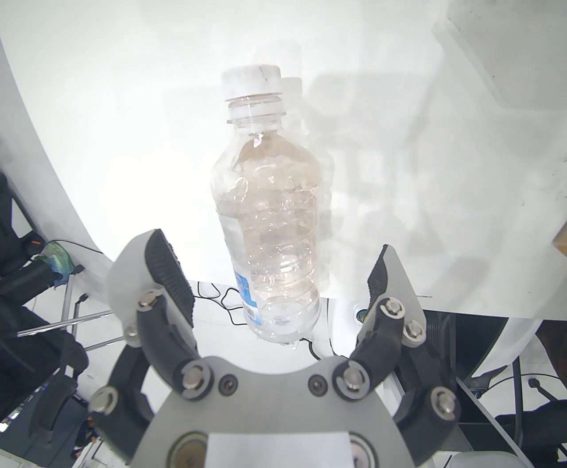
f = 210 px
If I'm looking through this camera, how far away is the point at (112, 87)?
~0.149 metres
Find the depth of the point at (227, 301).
~1.246 metres
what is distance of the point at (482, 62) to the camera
~0.100 metres
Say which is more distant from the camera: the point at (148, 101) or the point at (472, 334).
the point at (472, 334)
